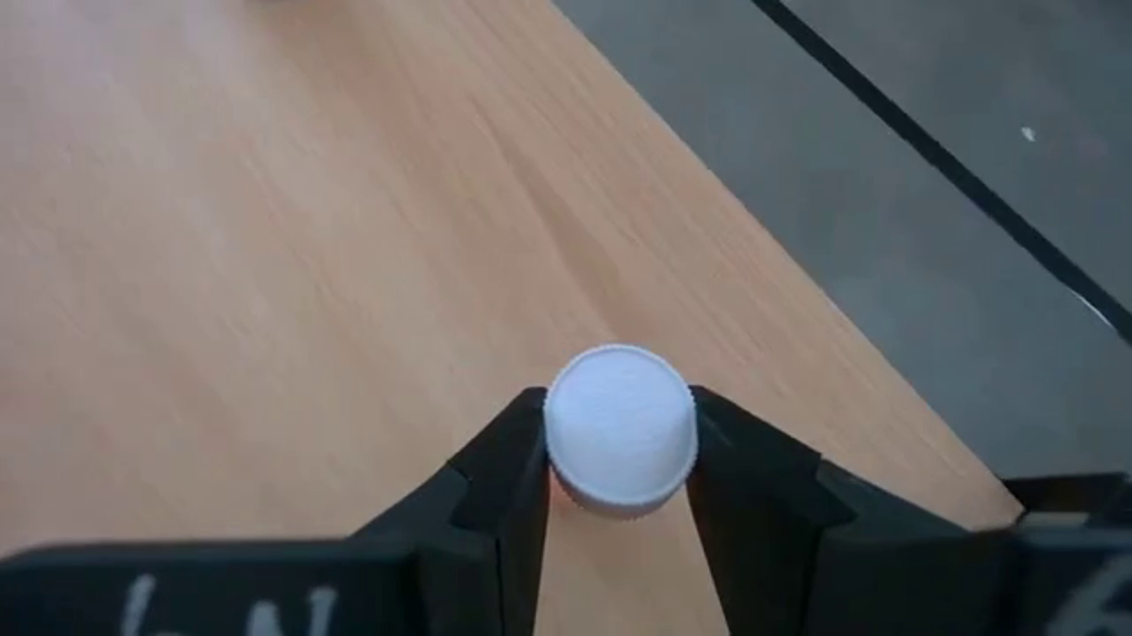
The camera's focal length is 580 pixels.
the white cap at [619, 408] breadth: 24mm
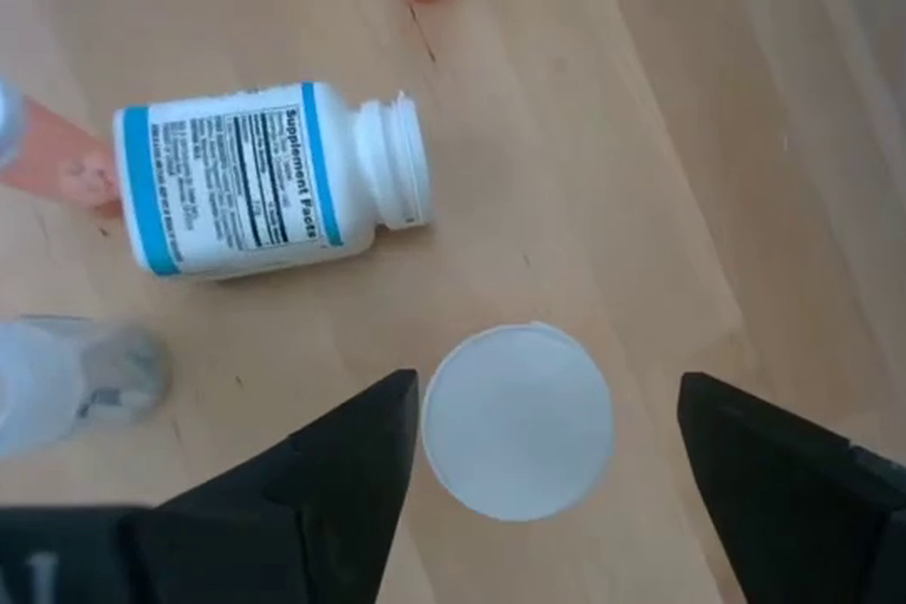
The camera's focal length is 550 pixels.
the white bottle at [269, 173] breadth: 49mm
